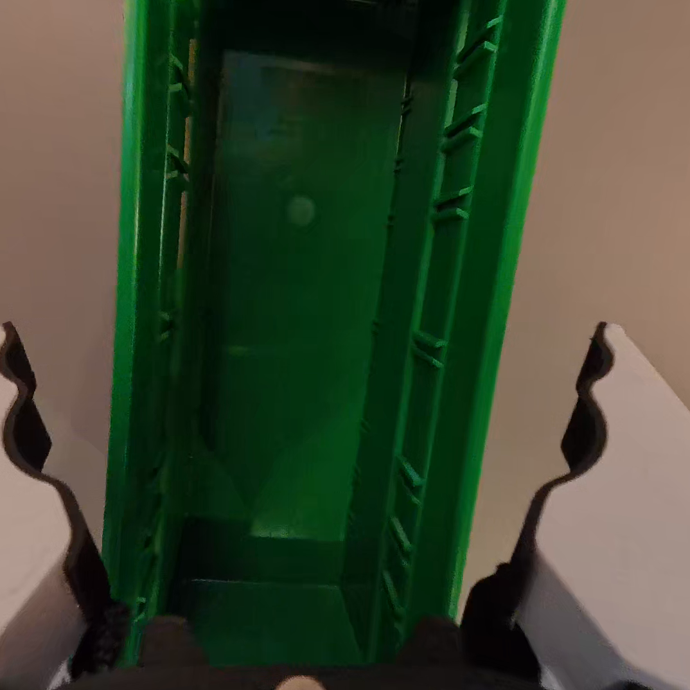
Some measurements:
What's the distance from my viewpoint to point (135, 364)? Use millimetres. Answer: 123mm
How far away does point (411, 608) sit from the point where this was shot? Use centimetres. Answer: 16.6cm
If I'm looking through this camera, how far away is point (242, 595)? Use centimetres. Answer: 21.8cm
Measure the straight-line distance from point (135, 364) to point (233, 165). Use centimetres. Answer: 10.1cm
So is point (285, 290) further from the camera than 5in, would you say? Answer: yes
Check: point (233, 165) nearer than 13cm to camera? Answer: no
